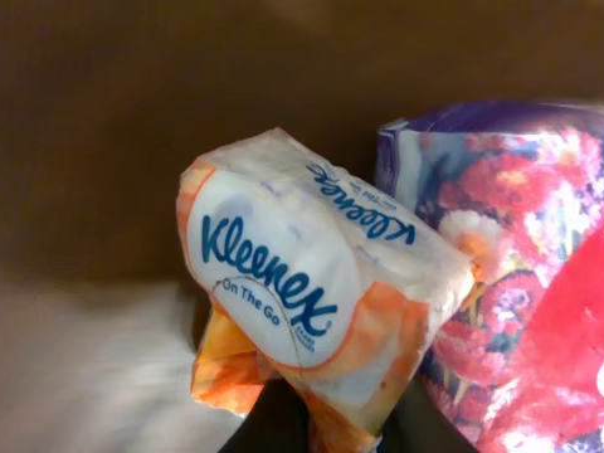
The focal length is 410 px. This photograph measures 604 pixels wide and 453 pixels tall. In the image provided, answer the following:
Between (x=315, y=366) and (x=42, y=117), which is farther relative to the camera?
(x=42, y=117)

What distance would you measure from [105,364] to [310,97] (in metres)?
0.088

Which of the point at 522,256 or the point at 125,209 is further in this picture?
the point at 125,209

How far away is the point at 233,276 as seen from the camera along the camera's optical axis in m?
0.076

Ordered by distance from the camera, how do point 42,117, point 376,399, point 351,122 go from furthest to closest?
point 351,122, point 42,117, point 376,399

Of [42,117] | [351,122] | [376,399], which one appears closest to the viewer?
[376,399]

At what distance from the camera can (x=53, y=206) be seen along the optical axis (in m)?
0.097

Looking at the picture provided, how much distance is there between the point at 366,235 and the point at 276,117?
0.157 ft

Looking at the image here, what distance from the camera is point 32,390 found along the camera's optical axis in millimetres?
106

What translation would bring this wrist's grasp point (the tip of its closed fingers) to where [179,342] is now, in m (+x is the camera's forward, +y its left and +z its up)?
(0.019, 0.040, 0.003)

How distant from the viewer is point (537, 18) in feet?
0.400

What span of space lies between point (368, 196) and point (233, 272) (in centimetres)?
3.0

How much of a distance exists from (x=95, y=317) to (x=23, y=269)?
19mm

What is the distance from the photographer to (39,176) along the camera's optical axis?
0.095m

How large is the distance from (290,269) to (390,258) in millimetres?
18

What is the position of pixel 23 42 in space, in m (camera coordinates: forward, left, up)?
(0.089, 0.058, 0.038)

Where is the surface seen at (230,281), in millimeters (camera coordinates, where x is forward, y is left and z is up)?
(76, 13, -10)

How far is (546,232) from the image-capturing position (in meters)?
0.078

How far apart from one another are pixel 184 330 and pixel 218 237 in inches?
1.87

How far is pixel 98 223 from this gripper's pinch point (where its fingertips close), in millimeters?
66

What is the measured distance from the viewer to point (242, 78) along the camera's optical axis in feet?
0.335

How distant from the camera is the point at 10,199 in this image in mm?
95

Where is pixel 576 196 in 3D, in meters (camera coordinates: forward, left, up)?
(0.077, -0.055, 0.006)

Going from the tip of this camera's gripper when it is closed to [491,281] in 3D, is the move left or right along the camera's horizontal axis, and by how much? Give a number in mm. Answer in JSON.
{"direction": "right", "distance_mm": 31}

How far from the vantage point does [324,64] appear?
4.21 inches

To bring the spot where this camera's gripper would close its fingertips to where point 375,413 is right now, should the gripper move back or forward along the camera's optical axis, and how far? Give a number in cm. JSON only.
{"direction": "back", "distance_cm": 2.9}
